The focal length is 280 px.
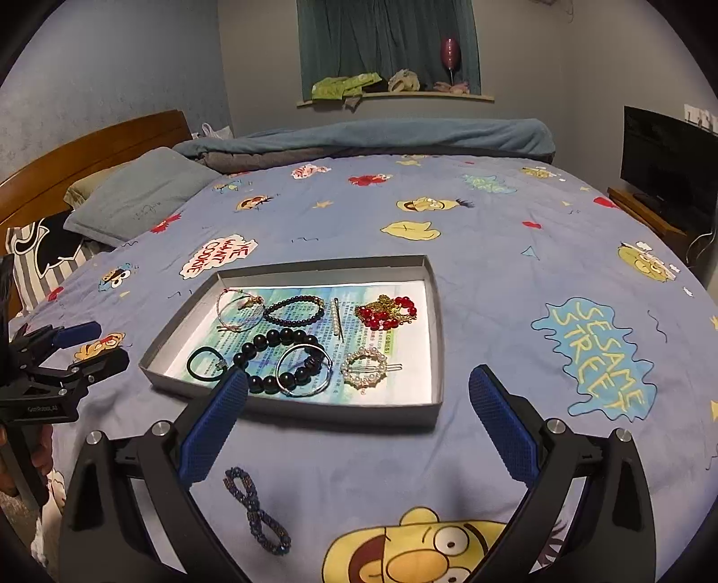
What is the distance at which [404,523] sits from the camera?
5.01 inches

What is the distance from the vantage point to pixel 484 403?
0.305ft

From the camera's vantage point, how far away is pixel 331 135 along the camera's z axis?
1056mm

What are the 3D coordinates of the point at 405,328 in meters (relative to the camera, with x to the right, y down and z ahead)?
(0.049, 0.033, 0.265)

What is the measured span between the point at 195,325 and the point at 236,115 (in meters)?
2.521

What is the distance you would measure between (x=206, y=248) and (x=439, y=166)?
745 mm

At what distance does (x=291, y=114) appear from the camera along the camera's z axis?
1956 millimetres

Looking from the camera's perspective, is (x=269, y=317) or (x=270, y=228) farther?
(x=270, y=228)

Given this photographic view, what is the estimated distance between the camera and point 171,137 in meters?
1.258

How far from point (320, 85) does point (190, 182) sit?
60.13 inches

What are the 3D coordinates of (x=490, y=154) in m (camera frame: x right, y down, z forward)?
(0.556, -0.575, 0.937)

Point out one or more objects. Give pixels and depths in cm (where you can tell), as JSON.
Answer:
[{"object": "shallow grey cardboard tray", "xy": [431, 332]}, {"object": "figure eight", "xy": [257, 511], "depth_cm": 13.8}, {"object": "blue cartoon-print bedspread", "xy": [516, 251], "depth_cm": 35.5}]

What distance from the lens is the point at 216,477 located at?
6.39 inches

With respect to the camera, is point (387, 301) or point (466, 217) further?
point (466, 217)

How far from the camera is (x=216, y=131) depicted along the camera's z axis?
5.791ft

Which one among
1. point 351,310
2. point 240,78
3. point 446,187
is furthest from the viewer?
point 240,78

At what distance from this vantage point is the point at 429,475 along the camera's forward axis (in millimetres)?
148

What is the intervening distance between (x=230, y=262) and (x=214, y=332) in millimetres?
191
